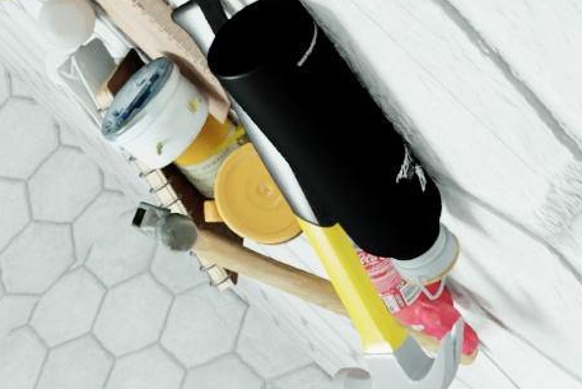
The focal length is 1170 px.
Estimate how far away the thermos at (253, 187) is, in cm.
97.3
